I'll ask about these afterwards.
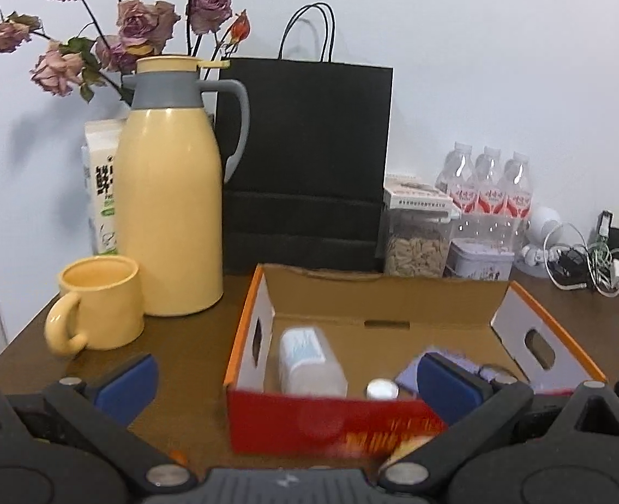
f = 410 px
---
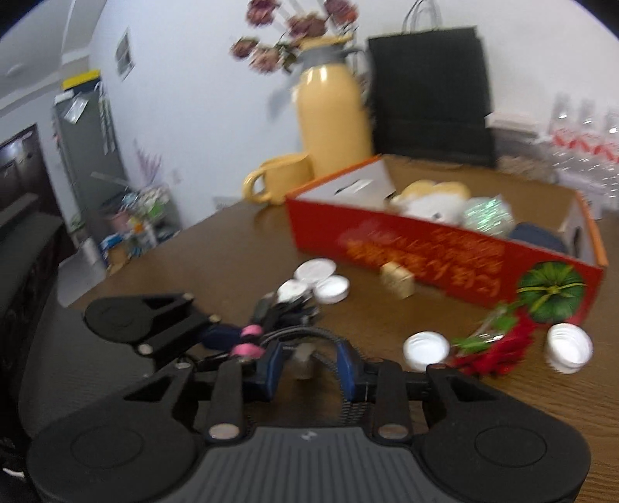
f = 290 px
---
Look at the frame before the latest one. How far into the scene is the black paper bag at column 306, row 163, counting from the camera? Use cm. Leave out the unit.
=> 58.5
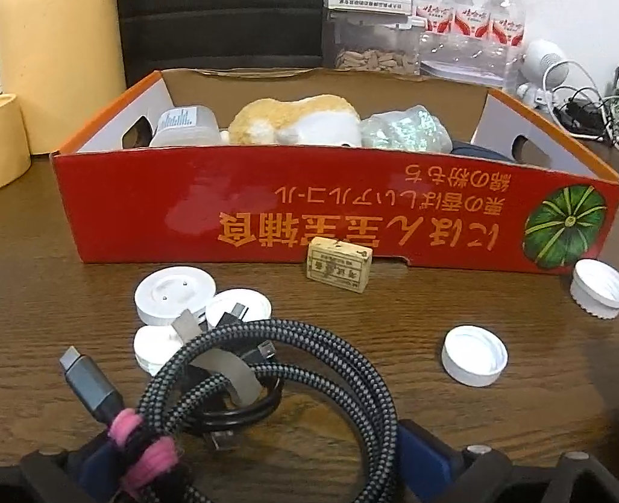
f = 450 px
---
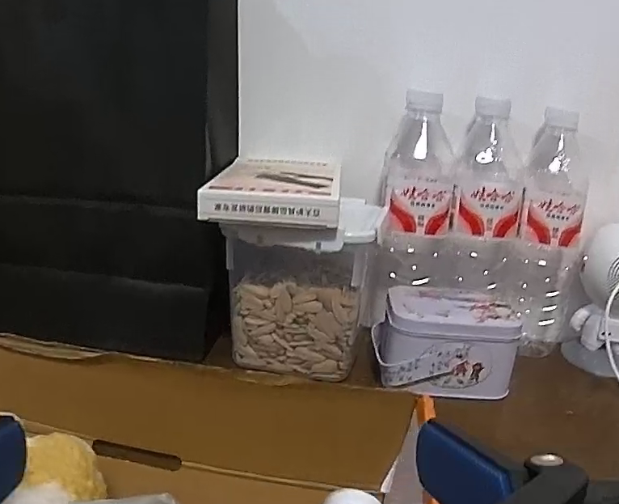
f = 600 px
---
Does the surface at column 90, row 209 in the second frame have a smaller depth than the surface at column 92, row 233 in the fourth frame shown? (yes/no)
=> No
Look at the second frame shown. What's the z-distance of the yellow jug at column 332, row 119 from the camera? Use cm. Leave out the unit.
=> 46.6
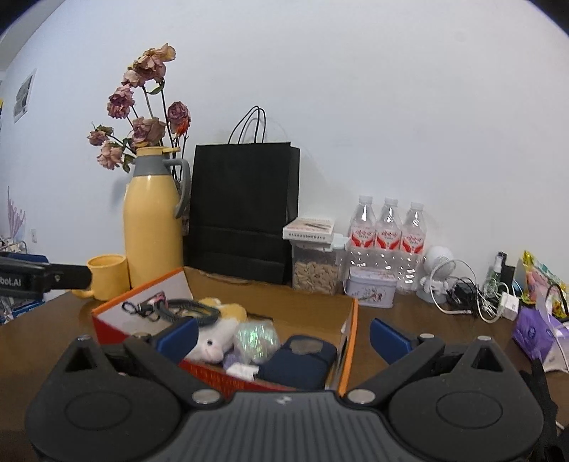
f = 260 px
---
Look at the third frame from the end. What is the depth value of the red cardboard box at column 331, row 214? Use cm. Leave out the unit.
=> 23.1
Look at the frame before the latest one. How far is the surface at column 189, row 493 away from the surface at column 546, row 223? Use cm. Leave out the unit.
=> 36.4
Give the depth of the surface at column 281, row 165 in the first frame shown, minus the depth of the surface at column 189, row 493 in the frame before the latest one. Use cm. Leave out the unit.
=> 27.2
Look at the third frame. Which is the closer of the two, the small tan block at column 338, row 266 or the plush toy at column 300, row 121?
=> small tan block
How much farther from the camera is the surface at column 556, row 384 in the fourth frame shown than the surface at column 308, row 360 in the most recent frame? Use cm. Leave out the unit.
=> 19.0
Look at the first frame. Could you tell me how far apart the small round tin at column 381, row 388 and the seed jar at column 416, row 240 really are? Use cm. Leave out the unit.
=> 30.1
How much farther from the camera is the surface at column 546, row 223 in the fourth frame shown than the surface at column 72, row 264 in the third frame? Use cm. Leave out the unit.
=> 25.1
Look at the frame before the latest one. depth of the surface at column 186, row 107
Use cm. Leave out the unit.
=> 43.2
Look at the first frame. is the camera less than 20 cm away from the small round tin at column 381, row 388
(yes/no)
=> No
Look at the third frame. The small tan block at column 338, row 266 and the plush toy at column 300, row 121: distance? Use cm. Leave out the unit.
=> 12.1
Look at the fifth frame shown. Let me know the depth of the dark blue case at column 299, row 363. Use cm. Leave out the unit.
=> 28.8
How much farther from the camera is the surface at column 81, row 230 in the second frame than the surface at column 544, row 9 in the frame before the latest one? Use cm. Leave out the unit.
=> 192.9
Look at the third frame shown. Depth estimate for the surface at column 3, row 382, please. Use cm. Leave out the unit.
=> 16.6
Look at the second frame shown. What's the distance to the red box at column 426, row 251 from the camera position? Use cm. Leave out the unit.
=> 23.0
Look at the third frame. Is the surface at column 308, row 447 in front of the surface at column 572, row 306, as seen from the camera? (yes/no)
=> Yes
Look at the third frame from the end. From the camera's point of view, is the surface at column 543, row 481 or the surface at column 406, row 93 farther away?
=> surface at column 406, row 93
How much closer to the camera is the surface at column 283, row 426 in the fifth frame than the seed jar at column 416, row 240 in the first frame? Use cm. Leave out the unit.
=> 56.7
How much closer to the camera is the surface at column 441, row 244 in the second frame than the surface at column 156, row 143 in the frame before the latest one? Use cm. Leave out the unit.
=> 22.7
